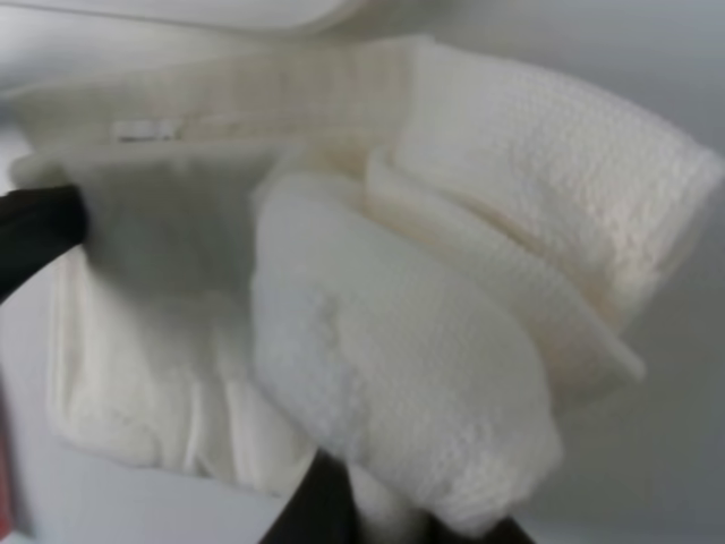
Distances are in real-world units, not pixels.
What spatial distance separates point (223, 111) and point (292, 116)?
0.020m

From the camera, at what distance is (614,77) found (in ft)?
0.490

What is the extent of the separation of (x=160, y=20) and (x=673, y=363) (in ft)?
0.537

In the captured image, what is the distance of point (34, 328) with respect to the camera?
27.7 centimetres

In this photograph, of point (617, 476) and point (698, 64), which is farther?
point (617, 476)

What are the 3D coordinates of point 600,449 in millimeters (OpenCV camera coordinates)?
(60, 45, 178)

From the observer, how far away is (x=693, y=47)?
0.462 feet

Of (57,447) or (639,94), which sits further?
(57,447)

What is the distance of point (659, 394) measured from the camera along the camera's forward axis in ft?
0.546

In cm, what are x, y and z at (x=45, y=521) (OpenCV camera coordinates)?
(-14.6, 11.3, 31.7)

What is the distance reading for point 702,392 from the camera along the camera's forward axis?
16.2 centimetres

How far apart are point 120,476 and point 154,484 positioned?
19 millimetres

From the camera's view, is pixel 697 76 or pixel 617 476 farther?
pixel 617 476

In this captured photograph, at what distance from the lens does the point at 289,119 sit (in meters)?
0.171

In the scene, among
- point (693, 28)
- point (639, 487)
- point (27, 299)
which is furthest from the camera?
point (27, 299)

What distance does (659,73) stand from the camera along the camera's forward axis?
0.145 meters

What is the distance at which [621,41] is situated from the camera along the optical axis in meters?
0.146

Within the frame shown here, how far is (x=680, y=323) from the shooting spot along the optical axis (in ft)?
0.521

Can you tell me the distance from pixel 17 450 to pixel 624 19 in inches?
11.89

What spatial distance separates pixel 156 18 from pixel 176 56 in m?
0.011

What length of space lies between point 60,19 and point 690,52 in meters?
0.180

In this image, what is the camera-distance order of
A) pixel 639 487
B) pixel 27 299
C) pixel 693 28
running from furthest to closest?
pixel 27 299, pixel 639 487, pixel 693 28

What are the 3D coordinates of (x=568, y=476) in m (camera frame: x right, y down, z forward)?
(0.054, 0.054, 0.187)
